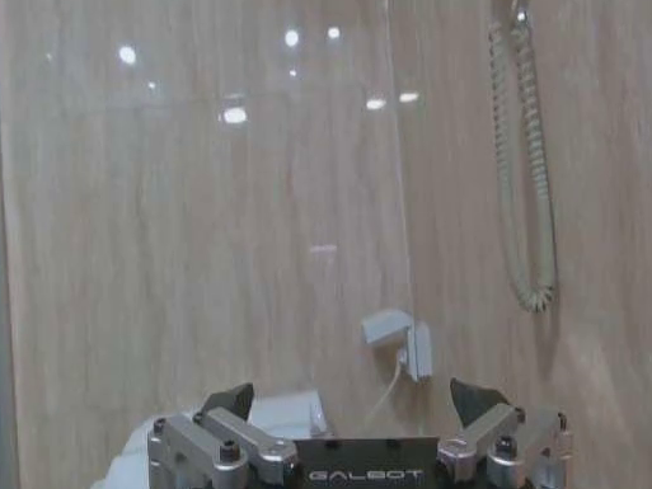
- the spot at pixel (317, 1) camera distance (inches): 44.5
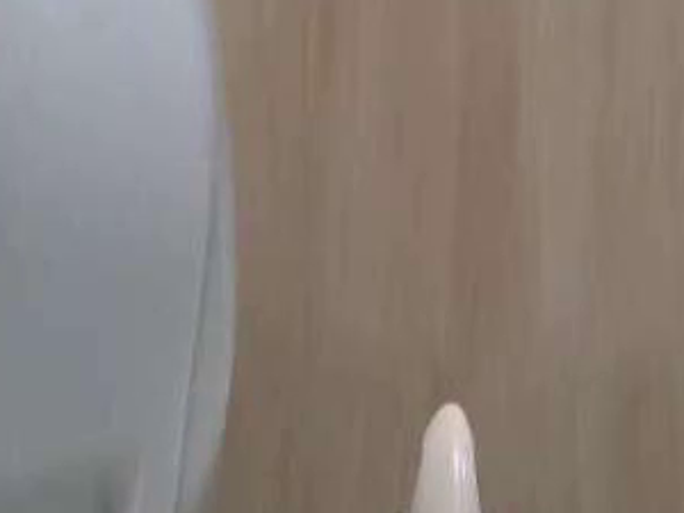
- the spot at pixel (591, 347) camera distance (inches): 18.1
